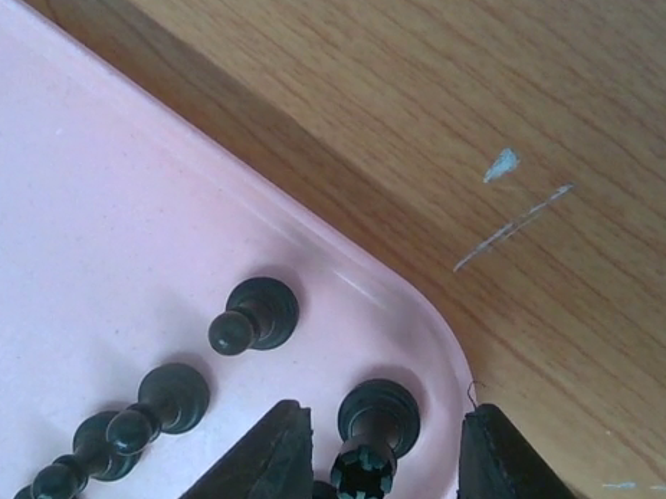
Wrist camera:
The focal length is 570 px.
How far into the scene is the black pawn at pixel (252,317), counting from the camera, in centimetres?
Answer: 11.0 cm
In this picture, how far from the camera is point (199,298), in centimetres?
Answer: 12.9 cm
Tell me the distance from the viewpoint to the black rook at pixel (379,423). Measure in centimetres.
Answer: 11.1 cm
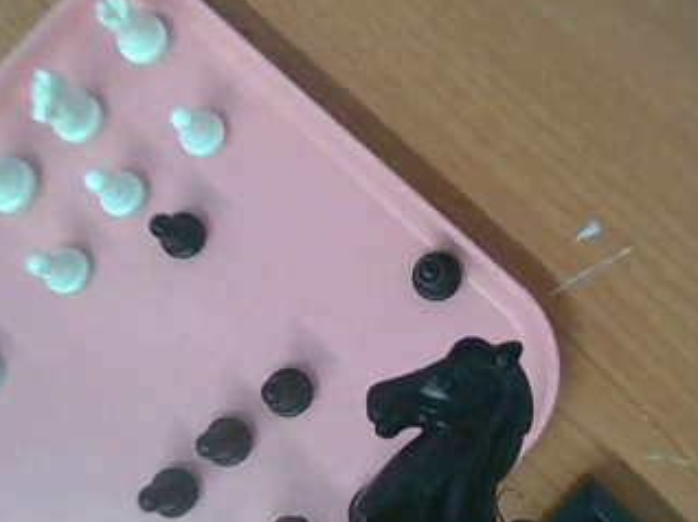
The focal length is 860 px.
How far into the scene is the black knight at pixel (446,439), counting from the camera, in centimetres?
Answer: 8.7 cm
In this picture, how far from the camera is point (205,97), in centimetres?
Answer: 30.2 cm
Tell me the distance from the viewpoint to point (457,446). Measure in centimetres.
Answer: 8.7 cm
